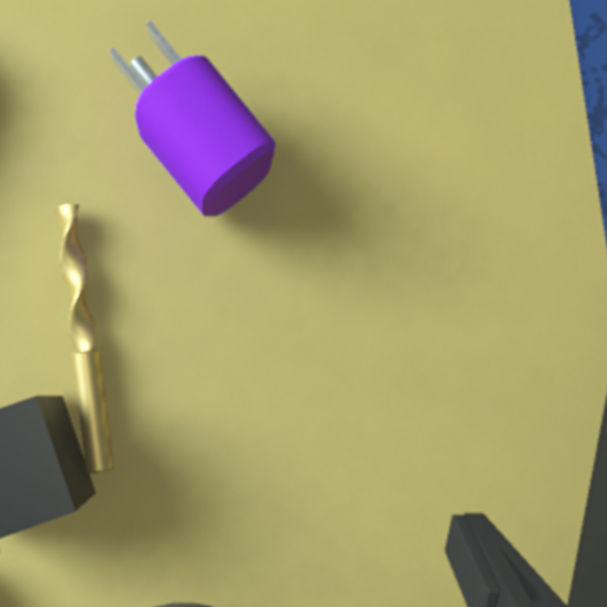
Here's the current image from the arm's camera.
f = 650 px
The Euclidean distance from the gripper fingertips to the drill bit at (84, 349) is 9.1 centimetres.
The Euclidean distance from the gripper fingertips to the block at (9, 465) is 7.2 centimetres.
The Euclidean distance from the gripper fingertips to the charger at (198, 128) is 10.5 centimetres.
